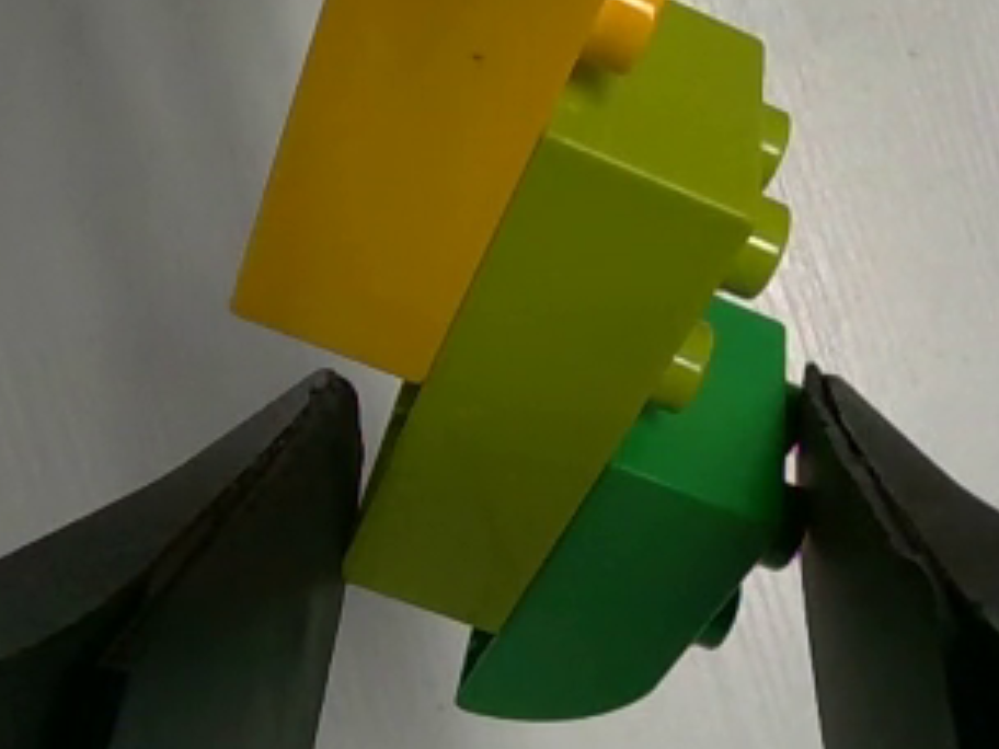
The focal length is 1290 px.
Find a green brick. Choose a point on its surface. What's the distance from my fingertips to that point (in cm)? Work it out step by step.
Where the fingertips would meet: at (577, 405), depth: about 14.9 cm
Green brick: at (665, 540), depth: about 13.0 cm
Forward = object depth - fingertip depth = 13.0 - 14.9 = -1.9 cm
Right of the fingertips: about 1.0 cm
Down from the fingertips: about 1.1 cm
Straight-line distance = sqrt(forward^2 + right^2 + down^2) = sqrt((-1.9)^2 + 1.0^2 + 1.1^2) = 2.4 cm
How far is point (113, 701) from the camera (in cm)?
7.7
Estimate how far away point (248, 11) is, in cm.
30.2
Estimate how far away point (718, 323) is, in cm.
14.4
